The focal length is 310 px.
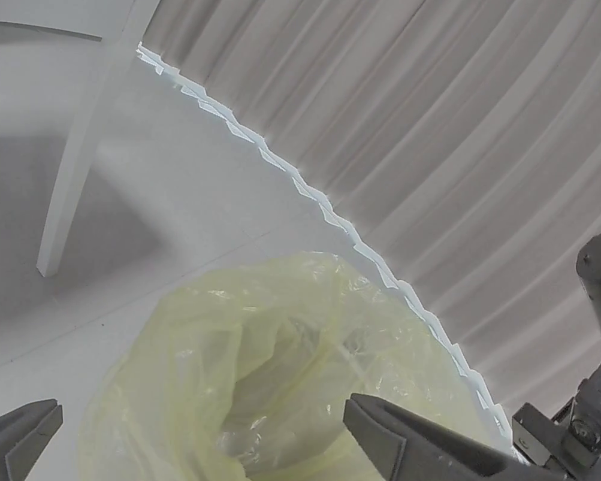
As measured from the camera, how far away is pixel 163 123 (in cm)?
98.9

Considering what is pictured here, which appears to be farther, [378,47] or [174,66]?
[174,66]

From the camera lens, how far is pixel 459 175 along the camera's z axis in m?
1.238

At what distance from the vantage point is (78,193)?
29.7 cm

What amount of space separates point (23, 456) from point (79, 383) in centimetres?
35.4

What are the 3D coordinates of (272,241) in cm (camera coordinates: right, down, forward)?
(-8.0, 0.1, 90.2)

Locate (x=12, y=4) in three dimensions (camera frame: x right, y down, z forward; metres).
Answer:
(-0.165, -0.158, 0.109)

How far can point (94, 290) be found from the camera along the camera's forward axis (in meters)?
0.401

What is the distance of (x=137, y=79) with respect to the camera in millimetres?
1171

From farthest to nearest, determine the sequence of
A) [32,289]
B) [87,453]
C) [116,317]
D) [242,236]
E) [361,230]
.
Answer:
[361,230], [242,236], [116,317], [32,289], [87,453]

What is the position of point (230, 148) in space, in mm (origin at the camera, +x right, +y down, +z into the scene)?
(-271, -382, 1231)

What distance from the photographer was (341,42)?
1.261 metres

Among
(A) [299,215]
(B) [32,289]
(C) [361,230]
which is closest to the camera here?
(B) [32,289]

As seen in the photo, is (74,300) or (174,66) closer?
(74,300)

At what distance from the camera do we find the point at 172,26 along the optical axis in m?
1.445

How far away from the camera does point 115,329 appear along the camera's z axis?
0.385 meters

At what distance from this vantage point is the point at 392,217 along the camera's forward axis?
1370 mm

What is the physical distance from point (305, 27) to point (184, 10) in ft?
2.369

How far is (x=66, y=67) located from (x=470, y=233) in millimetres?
1691

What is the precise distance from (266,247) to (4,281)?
64.3 centimetres

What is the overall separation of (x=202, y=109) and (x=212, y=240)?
0.978 m

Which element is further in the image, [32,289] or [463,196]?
[463,196]

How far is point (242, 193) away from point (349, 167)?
601 mm
